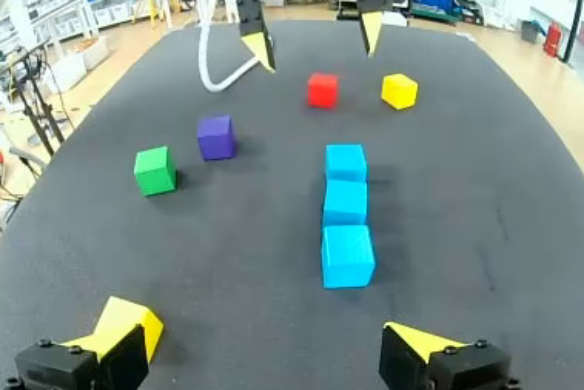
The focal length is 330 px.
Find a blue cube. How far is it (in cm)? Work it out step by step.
Location: (345, 252)
Endpoints: (349, 225), (349, 287)
Size in the image = 287 - 225 = 62 px
True size: about 4.0 cm
Distance = focal length * true size / size in the image = 330 * 4.0 / 62 = 21.3 cm
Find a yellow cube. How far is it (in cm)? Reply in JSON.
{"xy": [399, 90], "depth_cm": 33.6}
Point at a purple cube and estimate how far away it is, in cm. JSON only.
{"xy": [214, 131], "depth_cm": 28.9}
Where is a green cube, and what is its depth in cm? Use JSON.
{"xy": [153, 164], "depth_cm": 26.6}
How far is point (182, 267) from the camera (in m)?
0.231
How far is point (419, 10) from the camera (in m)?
3.098
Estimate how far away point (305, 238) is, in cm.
24.2
